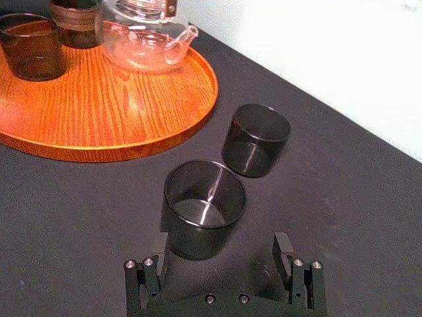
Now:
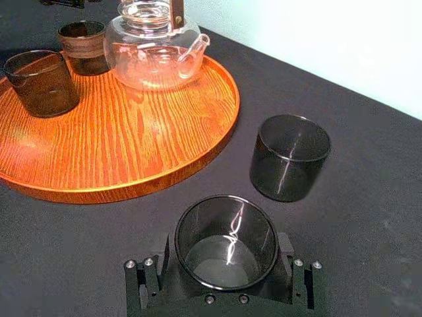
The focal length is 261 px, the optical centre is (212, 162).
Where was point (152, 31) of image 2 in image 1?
[145, 15]
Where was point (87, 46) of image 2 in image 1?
[78, 19]
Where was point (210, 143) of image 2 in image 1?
[189, 123]
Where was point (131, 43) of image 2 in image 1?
[123, 23]
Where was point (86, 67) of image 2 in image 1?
[74, 40]
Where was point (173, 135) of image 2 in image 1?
[156, 112]
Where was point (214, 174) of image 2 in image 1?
[191, 149]
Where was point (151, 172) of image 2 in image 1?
[135, 140]
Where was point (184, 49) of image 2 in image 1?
[171, 38]
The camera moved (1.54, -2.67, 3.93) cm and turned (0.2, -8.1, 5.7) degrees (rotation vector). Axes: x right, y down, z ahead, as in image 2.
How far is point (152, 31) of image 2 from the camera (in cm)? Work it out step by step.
In image 1: (145, 15)
Lens distortion: small
With the camera's turn undone = (145, 15) rotated by (-0.2, 8.1, -5.7) degrees = (170, 26)
Shift in x = 170 − 152 = 18 px
Pixels from centre = 170 − 212 = -42 px
Depth = (focal length × move right − pixels from centre × move ahead) / shift = (261 × 1.54 − (-42) × 3.93) / 18 = (401.94 − (-165.06)) / 18 = 567 / 18 = 31.5 cm
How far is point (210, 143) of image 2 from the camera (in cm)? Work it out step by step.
In image 1: (189, 123)
Lens distortion: small
With the camera's turn undone = (189, 123) rotated by (-0.2, 8.1, -5.7) degrees = (222, 125)
Shift in y = 125 − 143 = -18 px
Pixels from centre = 125 − 162 = -37 px
Depth = (focal length × move down − pixels from centre × move ahead) / shift = (261 × (-2.67) − (-37) × 3.93) / (-18) = (-696.87 − (-145.41)) / (-18) = -551.46 / (-18) = 30.6 cm
